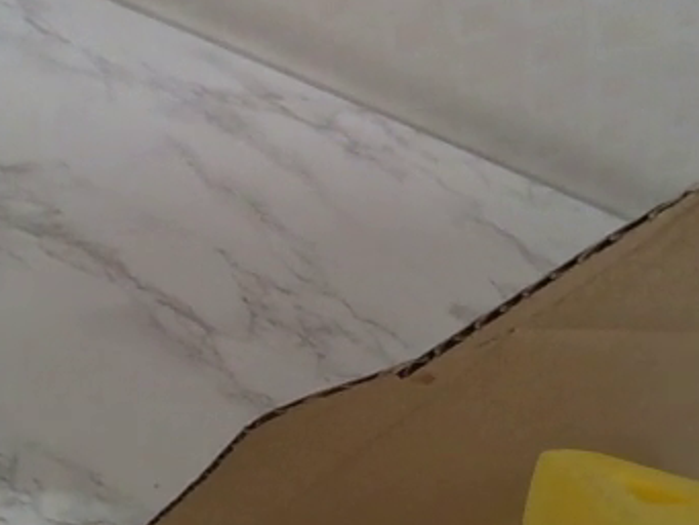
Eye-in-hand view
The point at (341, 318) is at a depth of 45.0 centimeters.
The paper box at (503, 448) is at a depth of 23.3 centimeters.
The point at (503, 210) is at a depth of 60.9 centimeters.
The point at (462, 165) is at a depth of 61.8 centimeters.
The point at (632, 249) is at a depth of 13.4 centimeters.
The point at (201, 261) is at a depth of 41.9 centimeters.
